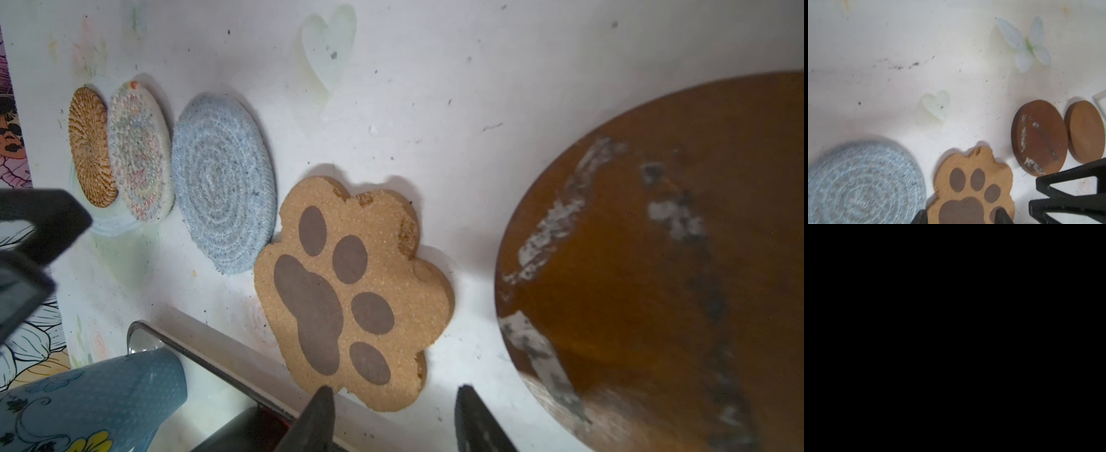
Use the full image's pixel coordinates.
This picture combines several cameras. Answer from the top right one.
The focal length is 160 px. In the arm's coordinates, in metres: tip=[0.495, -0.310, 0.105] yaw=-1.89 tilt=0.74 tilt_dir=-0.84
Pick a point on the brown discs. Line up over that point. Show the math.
Brown discs: pixel (1039, 137)
Spot straight below the gripper: (927, 192)
Error right in the image ≈ 0.160 m
Error up in the image ≈ 0.057 m
Image right, in the arm's axes = (cos(yaw), sin(yaw)) = (cos(-1.89), sin(-1.89)) = (-0.314, -0.949)
Image up, in the arm's axes = (-sin(yaw), cos(yaw)) = (0.949, -0.314)
Move = error right · image right + error up · image up = 0.160 · (-0.314, -0.949) + 0.057 · (0.949, -0.314) = (0.004, -0.170) m
Target = tip + move = (0.495, -0.310) + (0.004, -0.170) = (0.499, -0.480) m
Distance to move = √(0.004² + (-0.170)²) = 0.170 m
Already lined up (within 0.02 m)? 0.170 ≥ 0.02, so no
